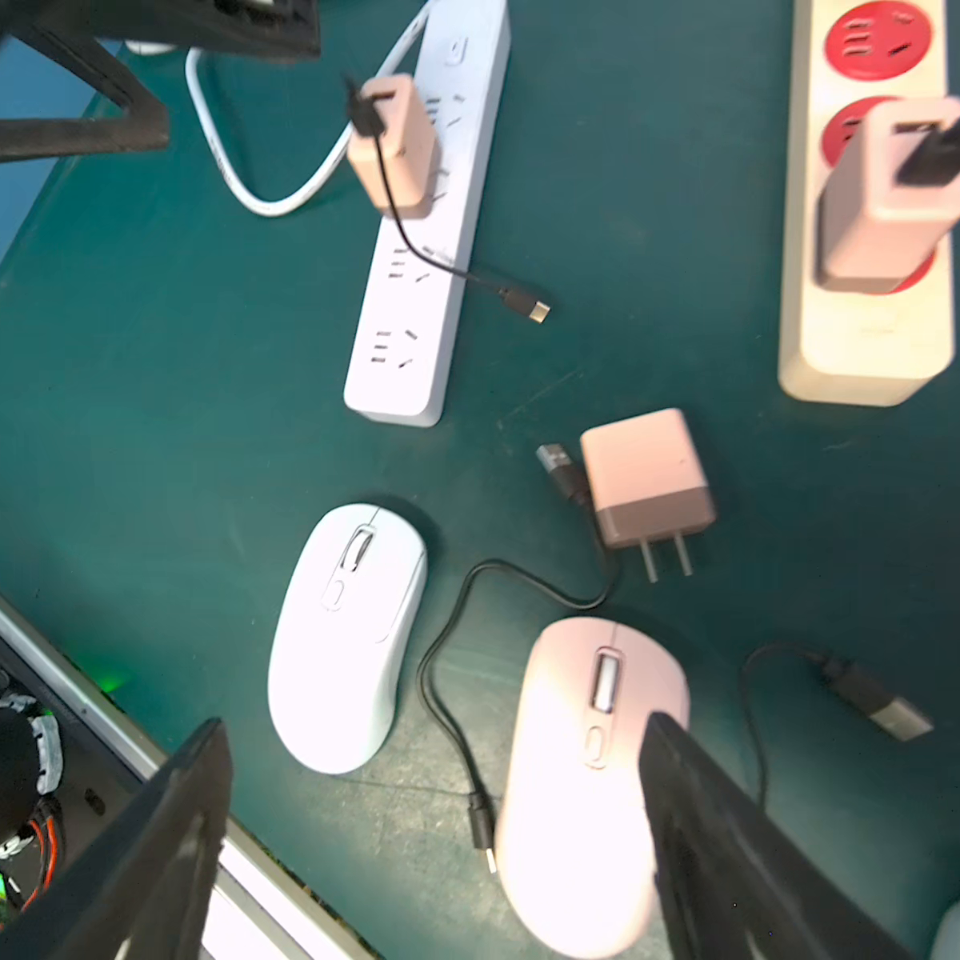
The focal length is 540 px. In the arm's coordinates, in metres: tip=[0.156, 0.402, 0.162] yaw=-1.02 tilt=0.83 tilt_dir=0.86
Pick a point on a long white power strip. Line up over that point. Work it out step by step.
Long white power strip: at (404, 342)
Where the gripper would land: (524, 702)
Gap right in the picture ≈ -0.052 m
Gap up in the picture ≈ 0.150 m
Picture right, in the arm's axes = (cos(yaw), sin(yaw)) = (cos(-1.02), sin(-1.02)) = (0.523, -0.852)
Picture up, in the arm's axes = (-sin(yaw), cos(yaw)) = (0.852, 0.523)
Move = gap right × picture right + gap up × picture up = -0.052 × (0.523, -0.852) + 0.150 × (0.852, 0.523) = (0.101, 0.123) m
Goal = tip + move = (0.156, 0.402) + (0.101, 0.123) = (0.257, 0.525) m
Distance to move = √(0.101² + 0.123²) = 0.159 m
Already lined up (within 0.02 m)? 0.159 ≥ 0.02, so no
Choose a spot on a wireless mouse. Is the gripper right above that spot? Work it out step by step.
Wireless mouse: at (362, 568)
Where the gripper would land: (524, 702)
Gap right in the picture ≈ -0.069 m
Gap up in the picture ≈ 0.048 m
Picture right, in the arm's axes = (cos(yaw), sin(yaw)) = (cos(-1.02), sin(-1.02)) = (0.523, -0.852)
Picture up, in the arm's axes = (-sin(yaw), cos(yaw)) = (0.852, 0.523)
Move = gap right × picture right + gap up × picture up = -0.069 × (0.523, -0.852) + 0.048 × (0.852, 0.523) = (0.005, 0.084) m
Goal = tip + move = (0.156, 0.402) + (0.005, 0.084) = (0.161, 0.486) m
Distance to move = √(0.005² + 0.084²) = 0.084 m
Lined up (within 0.02 m)? 0.084 ≥ 0.02, so no
